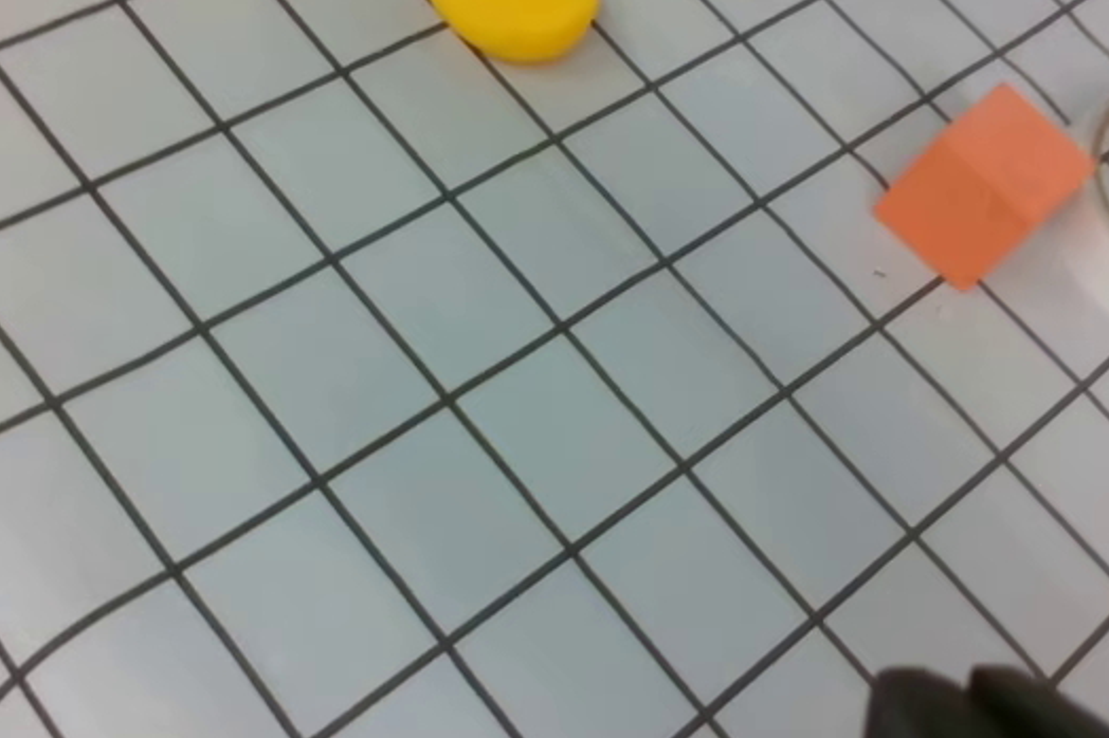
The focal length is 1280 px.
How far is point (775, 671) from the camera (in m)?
0.307
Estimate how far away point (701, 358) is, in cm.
34.3
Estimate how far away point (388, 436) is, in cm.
30.9
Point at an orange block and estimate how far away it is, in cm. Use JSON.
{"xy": [1004, 163], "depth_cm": 35.1}
